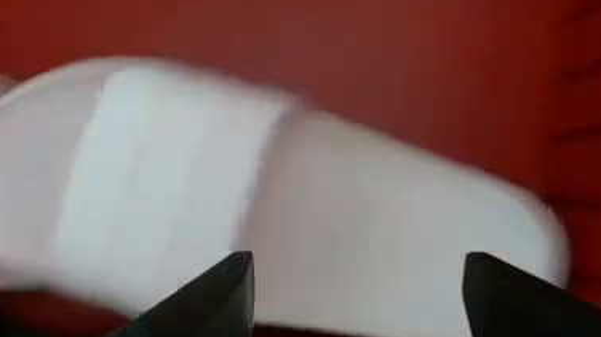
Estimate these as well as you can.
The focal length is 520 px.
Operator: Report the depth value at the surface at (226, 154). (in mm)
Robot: 204 millimetres
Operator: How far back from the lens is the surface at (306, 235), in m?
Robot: 0.223 metres
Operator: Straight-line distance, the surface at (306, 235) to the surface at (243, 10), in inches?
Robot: 4.8 inches
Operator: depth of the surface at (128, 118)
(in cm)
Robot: 21.2 centimetres
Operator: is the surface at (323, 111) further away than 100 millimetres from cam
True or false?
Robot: True
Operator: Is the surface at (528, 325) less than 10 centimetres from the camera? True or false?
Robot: True
